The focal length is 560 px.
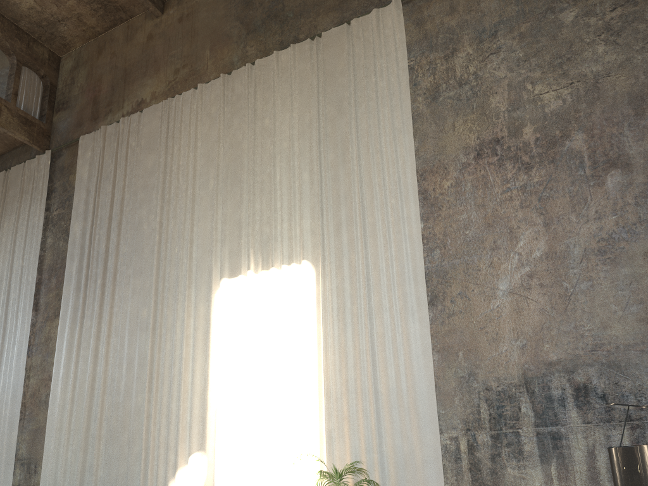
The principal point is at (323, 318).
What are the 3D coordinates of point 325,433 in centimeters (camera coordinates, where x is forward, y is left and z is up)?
(783, -2, -162)

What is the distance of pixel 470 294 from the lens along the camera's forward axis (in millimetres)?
7579

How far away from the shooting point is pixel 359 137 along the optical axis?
351 inches

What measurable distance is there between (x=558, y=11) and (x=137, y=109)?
848cm

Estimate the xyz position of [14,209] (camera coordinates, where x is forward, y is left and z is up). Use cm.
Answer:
(1314, 732, 256)

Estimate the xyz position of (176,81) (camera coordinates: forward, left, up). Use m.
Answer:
(11.65, 3.08, 4.95)

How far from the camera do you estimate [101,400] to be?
10.2m

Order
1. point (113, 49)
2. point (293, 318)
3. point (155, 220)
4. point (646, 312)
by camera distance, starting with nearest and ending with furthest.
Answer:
point (646, 312), point (293, 318), point (155, 220), point (113, 49)

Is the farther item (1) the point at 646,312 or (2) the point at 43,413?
(2) the point at 43,413

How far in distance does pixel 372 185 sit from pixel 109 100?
298 inches

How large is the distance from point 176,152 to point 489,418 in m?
7.70

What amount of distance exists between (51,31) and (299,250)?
9439 millimetres

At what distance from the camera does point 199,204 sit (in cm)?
1033

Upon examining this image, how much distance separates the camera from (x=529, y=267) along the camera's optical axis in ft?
23.9

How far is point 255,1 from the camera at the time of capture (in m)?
11.1

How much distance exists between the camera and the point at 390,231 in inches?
324

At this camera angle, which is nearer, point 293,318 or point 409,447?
point 409,447

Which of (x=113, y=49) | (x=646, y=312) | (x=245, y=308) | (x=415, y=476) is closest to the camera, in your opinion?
(x=646, y=312)

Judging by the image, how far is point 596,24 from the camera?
7.64 meters

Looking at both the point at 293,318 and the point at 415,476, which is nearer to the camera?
the point at 415,476

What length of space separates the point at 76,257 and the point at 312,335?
19.9 ft

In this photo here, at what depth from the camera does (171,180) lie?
10.8 meters

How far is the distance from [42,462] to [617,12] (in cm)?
1220
